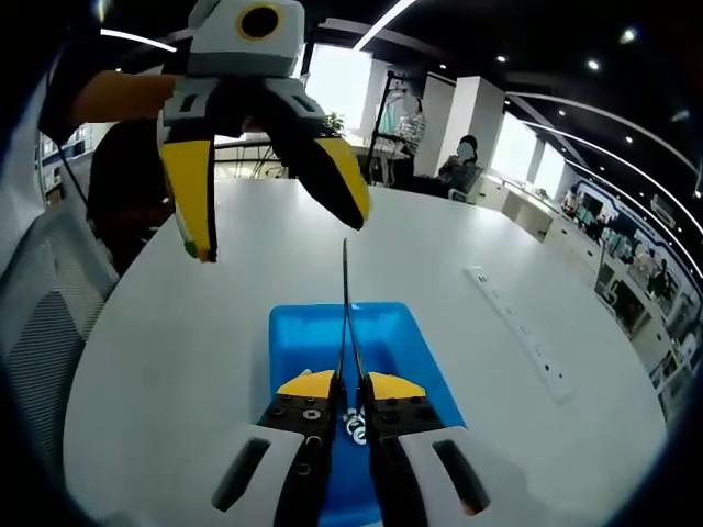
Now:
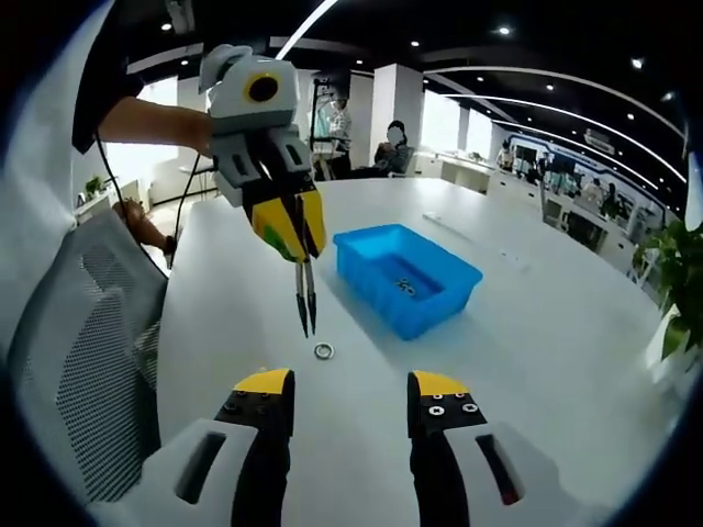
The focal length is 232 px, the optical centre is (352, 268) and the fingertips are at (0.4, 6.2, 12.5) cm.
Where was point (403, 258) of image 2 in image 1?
[390, 353]
